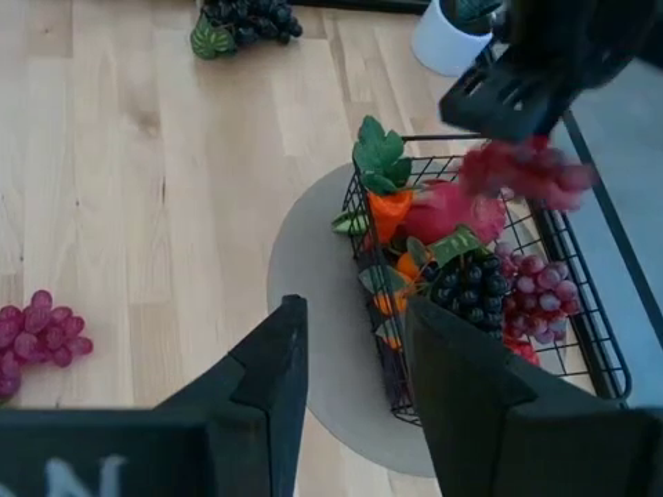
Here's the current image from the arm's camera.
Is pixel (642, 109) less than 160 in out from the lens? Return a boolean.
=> True
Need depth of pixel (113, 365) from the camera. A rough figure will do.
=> Around 16 in
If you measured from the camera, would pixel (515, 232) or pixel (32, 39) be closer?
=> Pixel (32, 39)
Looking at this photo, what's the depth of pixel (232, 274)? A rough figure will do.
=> Around 19 in
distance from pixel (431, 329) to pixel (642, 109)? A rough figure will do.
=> Around 103 in
